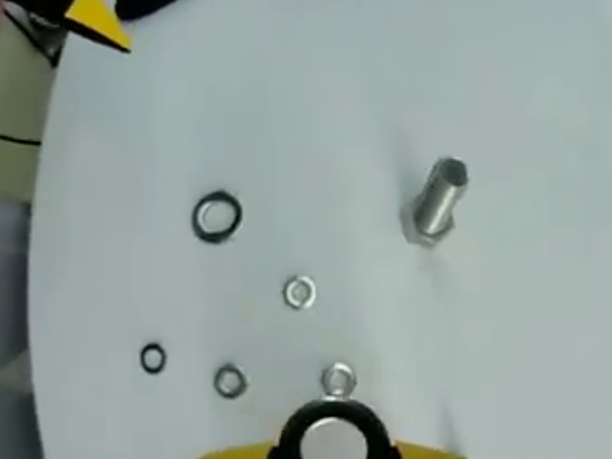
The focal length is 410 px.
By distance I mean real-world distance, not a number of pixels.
Operator: How far off is the spot at [519, 240] from the spot at [218, 129]? Say it as you would aloud.
Robot: Two hundred seventeen millimetres.
Operator: distance between the spot at [100, 136] and the spot at [463, 27]? Say it as you would aloud.
Robot: Three hundred seventeen millimetres.
Operator: Need depth of the spot at [347, 146] from the camera. Say it as you would aloud.
Robot: Two hundred sixty-seven millimetres.
Operator: how far away is the spot at [347, 146] from the spot at [412, 186]
Say it as you would aloud.
Robot: Fifty-one millimetres.
Operator: Is it the spot at [218, 129] or the spot at [519, 240] that's closer to the camera?
Robot: The spot at [519, 240].
